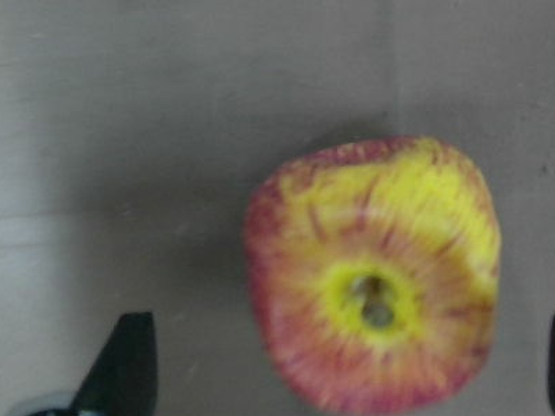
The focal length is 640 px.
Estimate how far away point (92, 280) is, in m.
0.206
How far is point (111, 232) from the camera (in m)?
0.203
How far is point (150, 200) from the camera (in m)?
0.201
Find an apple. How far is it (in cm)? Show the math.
Location: (372, 236)
Edges: (361, 142), (391, 414)
Size in pixels = sqrt((391 - 361)**2 + (414 - 142)**2) = 274 px
Real size ~ 6.1 cm
Distance = focal length * real size / size in pixels = 640 * 6.1 / 274 = 14.2 cm
